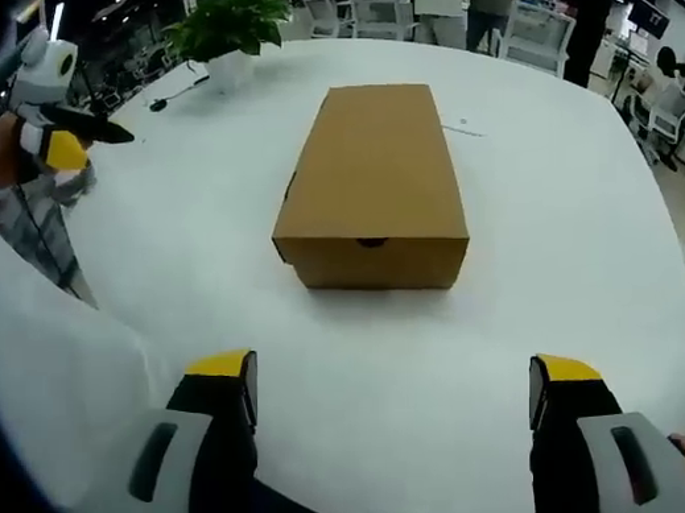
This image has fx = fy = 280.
[request] The box less wide than 8 centimetres? Return a boolean.
[reply] False
